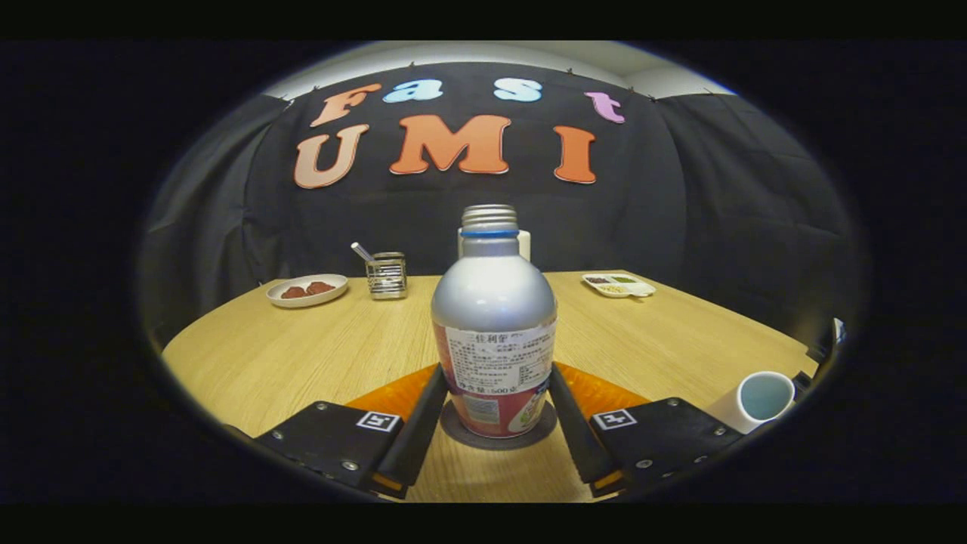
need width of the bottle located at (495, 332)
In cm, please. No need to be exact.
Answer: roughly 6 centimetres
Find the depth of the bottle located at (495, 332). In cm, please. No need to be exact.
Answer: About 10 centimetres.
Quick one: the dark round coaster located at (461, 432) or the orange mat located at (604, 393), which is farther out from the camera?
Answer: That would be the dark round coaster.
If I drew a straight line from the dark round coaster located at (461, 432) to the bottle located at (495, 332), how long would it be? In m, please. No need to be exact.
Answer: It's about 0.10 metres.
